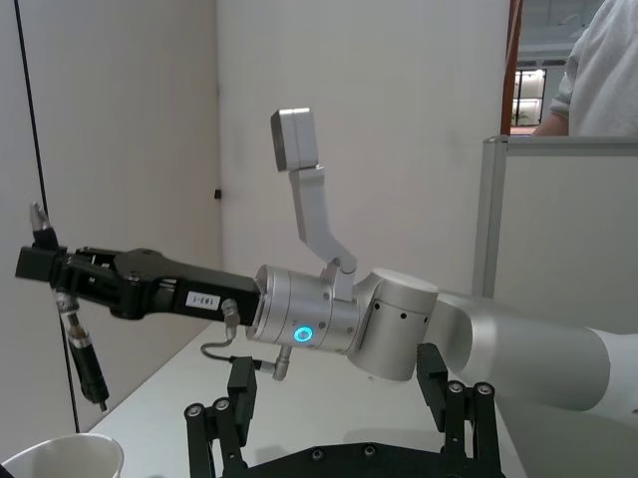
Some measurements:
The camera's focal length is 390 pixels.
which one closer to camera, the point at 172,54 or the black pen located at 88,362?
black pen located at 88,362
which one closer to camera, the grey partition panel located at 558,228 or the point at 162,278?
point at 162,278
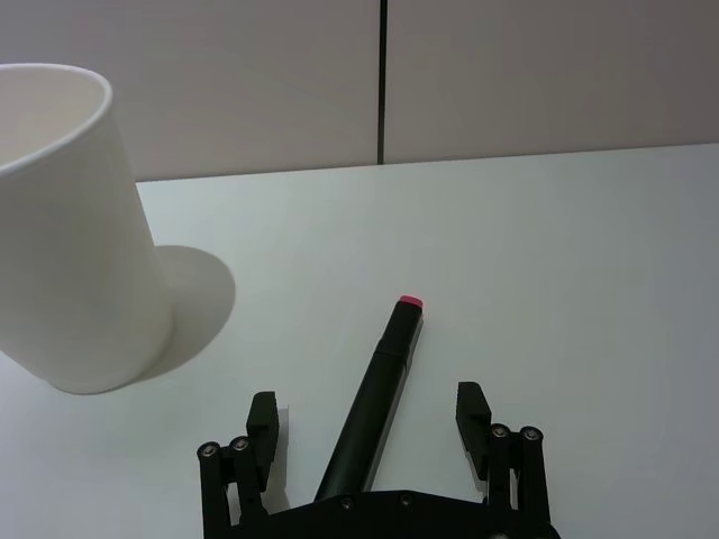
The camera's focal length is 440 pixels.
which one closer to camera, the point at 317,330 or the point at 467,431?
point at 467,431
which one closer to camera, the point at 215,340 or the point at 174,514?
point at 174,514
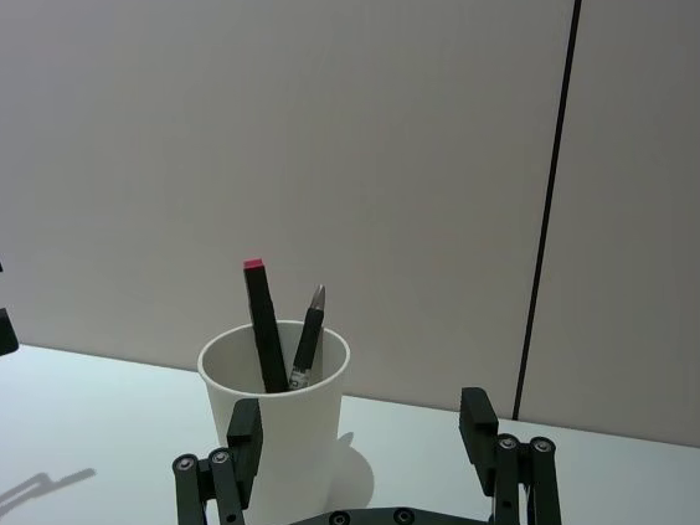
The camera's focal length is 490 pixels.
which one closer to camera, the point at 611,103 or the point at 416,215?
point at 611,103
